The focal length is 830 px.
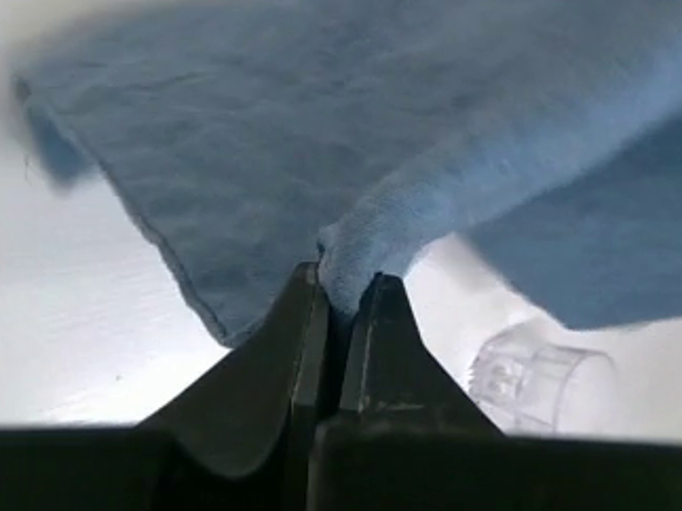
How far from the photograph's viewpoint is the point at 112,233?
440 millimetres

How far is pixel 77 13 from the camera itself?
1.341 feet

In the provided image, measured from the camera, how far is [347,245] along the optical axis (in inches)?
5.32

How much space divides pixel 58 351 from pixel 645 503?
0.430m

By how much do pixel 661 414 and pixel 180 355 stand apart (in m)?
0.589

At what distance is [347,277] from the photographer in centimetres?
13.1

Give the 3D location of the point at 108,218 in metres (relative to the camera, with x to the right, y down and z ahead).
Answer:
(-0.121, -0.020, 0.438)

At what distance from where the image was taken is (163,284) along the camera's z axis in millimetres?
465

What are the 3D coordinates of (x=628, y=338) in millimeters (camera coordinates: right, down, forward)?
(279, 80, 800)

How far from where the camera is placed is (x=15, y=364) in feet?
1.375

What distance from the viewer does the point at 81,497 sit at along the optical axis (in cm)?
3.6

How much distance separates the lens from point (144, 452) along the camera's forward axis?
4.2 cm

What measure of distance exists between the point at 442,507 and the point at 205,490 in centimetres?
1.7

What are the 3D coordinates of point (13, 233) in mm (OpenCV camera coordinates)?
(-158, -11, 407)

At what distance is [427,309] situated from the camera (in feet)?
1.990
